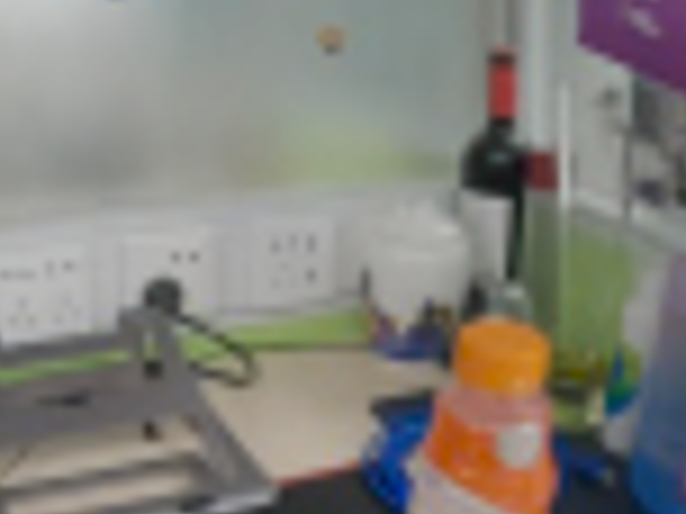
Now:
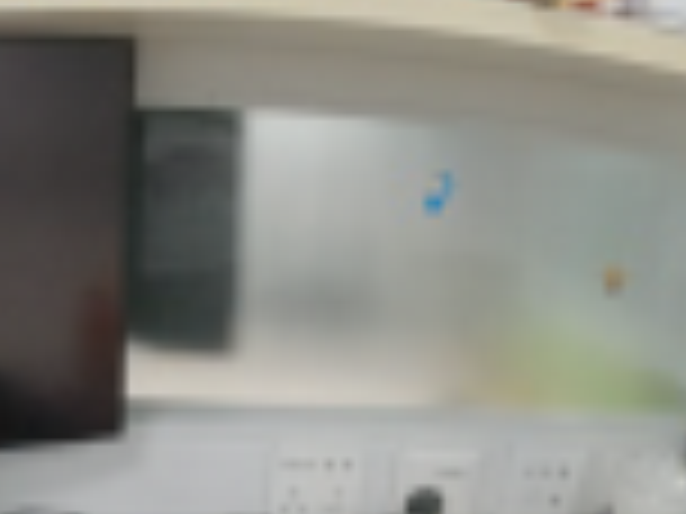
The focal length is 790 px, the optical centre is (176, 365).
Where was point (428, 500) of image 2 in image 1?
[166, 290]
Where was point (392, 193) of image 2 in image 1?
out of view
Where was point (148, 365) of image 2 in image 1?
out of view
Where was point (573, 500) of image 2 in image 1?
[330, 272]
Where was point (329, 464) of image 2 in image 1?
[51, 268]
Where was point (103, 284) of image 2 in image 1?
out of view
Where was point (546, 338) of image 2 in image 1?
[265, 107]
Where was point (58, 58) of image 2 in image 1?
out of view
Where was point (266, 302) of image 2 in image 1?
out of view
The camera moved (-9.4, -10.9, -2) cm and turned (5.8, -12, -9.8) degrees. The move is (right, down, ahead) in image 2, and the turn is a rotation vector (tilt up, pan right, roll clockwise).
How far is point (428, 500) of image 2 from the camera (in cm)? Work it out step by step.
Same point in image 1: (166, 290)
Lens distortion: too large to triangulate
Depth ≈ 69.4 cm
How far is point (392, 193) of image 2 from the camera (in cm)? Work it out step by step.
Same point in image 1: out of view, so can't triangulate
Depth ≈ 64.5 cm
